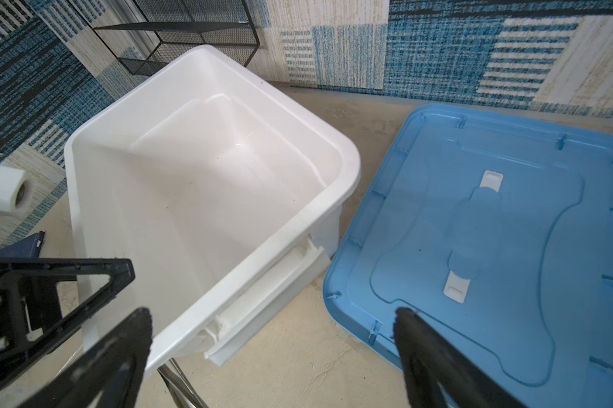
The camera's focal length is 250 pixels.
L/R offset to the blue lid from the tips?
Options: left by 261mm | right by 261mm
right by 261mm

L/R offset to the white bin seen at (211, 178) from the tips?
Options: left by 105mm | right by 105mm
left by 105mm

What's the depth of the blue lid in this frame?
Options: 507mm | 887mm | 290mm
290mm

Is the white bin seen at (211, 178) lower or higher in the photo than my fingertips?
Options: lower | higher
higher

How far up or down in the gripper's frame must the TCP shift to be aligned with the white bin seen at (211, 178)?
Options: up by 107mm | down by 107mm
down by 107mm

